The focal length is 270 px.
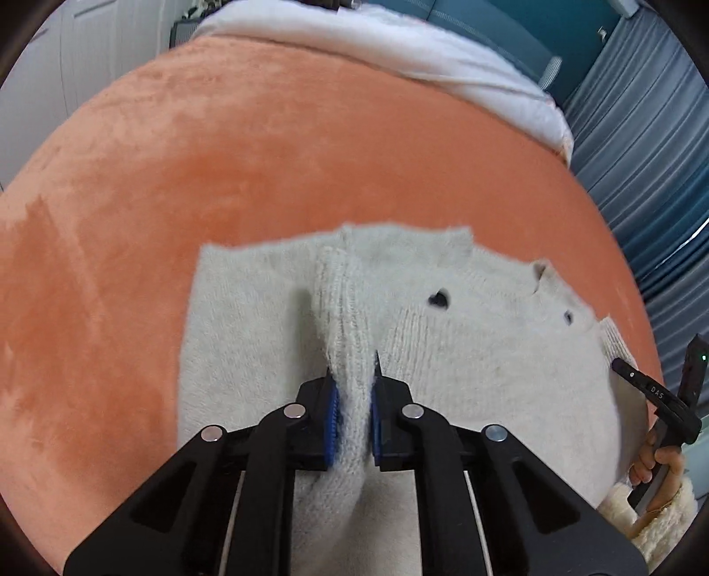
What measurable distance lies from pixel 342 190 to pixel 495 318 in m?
0.179

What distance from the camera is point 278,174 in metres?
0.229

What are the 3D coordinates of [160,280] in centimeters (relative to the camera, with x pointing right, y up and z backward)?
(-11.2, 0.6, -12.8)

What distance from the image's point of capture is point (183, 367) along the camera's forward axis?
112 millimetres

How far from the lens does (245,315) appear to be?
137mm

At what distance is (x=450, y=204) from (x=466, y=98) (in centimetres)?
76.8

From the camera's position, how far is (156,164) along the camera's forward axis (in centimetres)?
17.4

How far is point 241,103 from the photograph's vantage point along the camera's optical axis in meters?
0.264

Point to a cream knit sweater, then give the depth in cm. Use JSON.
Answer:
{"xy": [486, 353], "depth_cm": 17.4}

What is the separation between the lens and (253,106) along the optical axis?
26.9 cm

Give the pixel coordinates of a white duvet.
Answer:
(399, 49)

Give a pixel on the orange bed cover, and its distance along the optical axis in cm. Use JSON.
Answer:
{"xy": [265, 169], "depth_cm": 22.7}

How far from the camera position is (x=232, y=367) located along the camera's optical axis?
0.120 m

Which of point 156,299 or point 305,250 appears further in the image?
point 305,250

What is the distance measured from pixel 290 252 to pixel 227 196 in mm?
86

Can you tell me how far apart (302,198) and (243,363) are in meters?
0.155

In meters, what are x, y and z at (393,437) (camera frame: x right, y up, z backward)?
(0.012, -0.043, -0.071)

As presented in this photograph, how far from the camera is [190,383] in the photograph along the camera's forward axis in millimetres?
109

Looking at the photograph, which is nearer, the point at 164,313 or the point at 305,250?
the point at 164,313

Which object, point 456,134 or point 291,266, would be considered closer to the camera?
point 291,266
